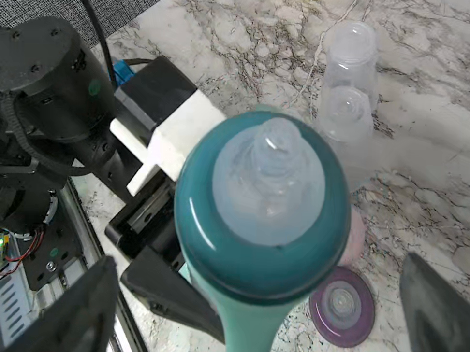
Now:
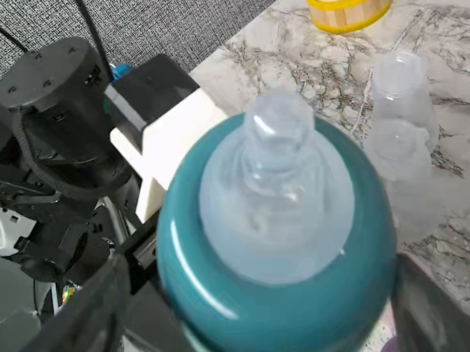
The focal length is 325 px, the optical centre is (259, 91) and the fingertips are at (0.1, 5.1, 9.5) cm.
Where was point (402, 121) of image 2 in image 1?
[353, 89]
